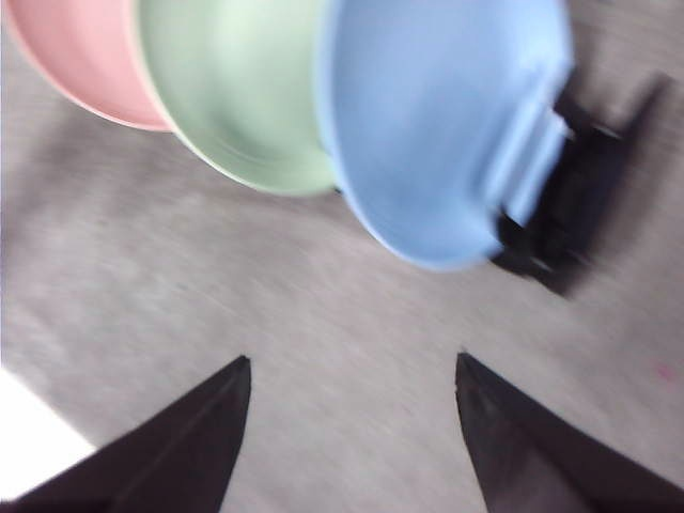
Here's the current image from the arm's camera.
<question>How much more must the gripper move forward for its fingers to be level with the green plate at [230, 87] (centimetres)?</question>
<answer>24.8 centimetres</answer>
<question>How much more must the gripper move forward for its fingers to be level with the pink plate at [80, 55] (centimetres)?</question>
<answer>30.5 centimetres</answer>
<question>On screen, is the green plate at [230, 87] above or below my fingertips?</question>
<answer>Above</answer>
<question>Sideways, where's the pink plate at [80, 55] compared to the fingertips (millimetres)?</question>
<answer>Left by 211 millimetres</answer>
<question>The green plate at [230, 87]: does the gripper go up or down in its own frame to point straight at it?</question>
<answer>Up</answer>
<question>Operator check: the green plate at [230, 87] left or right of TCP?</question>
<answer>Left</answer>
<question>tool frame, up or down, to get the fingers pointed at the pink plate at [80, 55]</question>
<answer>Up</answer>
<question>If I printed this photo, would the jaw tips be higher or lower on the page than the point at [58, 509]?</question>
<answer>Higher</answer>
